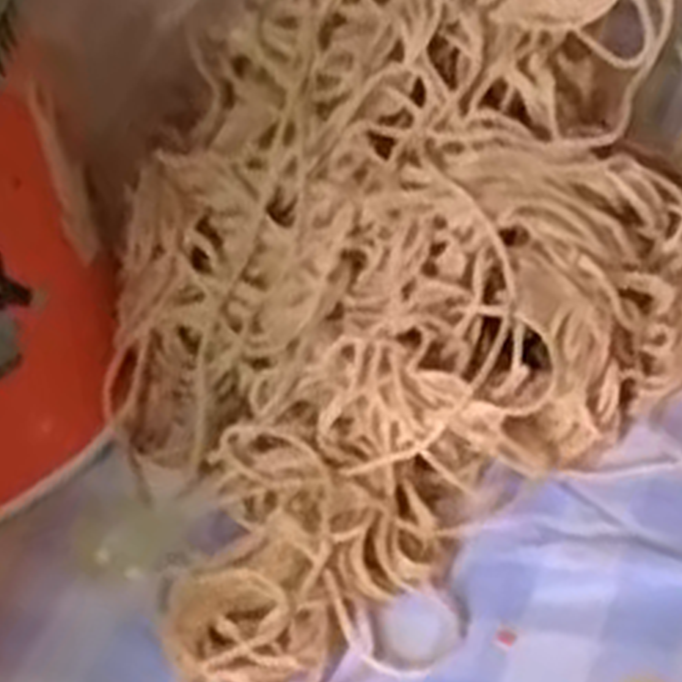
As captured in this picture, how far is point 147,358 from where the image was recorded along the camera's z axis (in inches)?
18.74

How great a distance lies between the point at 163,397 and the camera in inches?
19.18

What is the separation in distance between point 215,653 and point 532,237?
13.8 cm

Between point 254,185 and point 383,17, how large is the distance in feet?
0.202

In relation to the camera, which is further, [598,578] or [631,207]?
[631,207]

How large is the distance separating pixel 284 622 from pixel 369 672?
0.96 inches

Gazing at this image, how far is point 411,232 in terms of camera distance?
1.439 feet

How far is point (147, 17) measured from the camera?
0.545m

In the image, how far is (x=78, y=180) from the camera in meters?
0.482

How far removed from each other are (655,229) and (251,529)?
147mm

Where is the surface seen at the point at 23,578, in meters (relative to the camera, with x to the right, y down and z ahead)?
(-0.086, 0.065, 0.447)

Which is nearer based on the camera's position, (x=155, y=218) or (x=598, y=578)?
(x=598, y=578)

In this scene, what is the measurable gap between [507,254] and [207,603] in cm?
12.0

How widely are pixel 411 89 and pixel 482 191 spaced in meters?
0.042

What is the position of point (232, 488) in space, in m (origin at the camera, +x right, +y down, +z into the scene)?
(-0.029, 0.039, 0.438)

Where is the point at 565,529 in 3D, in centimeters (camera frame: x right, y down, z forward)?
(6.0, 5.0, 43.7)

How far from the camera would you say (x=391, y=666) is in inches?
15.86

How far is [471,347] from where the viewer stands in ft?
1.419

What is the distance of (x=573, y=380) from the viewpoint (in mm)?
439

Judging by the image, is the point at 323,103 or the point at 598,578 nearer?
the point at 598,578

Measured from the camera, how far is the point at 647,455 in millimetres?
450
